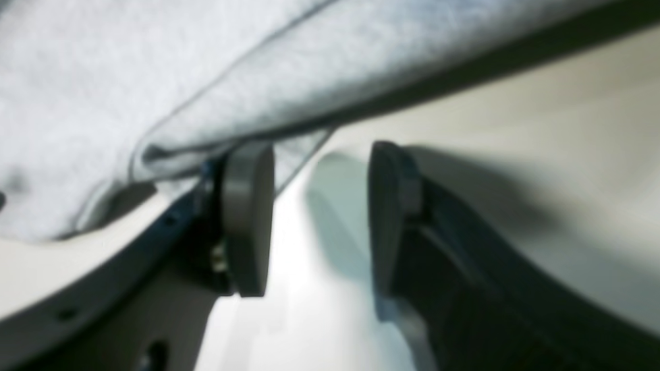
- Distance to the spot at pixel (34, 173) exceeds distance to the spot at pixel (611, 149) by how much, in centimetres? No need to be exact. Say it as you would aloud.
- Eight centimetres.
- Distance to the spot at pixel (142, 26) exceeds distance to the spot at pixel (548, 127) by how much, in centimetres? No need to be exact. Say it as you would aloud.
- Six centimetres.
- What's the length of the vector from the spot at pixel (590, 111) to the spot at pixel (34, 173), in centimetres? No need to be exact. Say it as you would aloud.
- Twenty-three centimetres.
- how far away is the spot at pixel (590, 111) from the camera in this shot
(Unit: centimetres) No need to be exact. Say it as you would aloud.
- Ten centimetres.
- Depth to the spot at pixel (609, 294), please. (Unit: centimetres) No need to be exact. Say it as you would aloud.
- Ten centimetres.
- At what distance from the camera does the spot at pixel (619, 200) appear, in centimetres? No need to be exact. Say it as you would aloud.
- Ten centimetres.
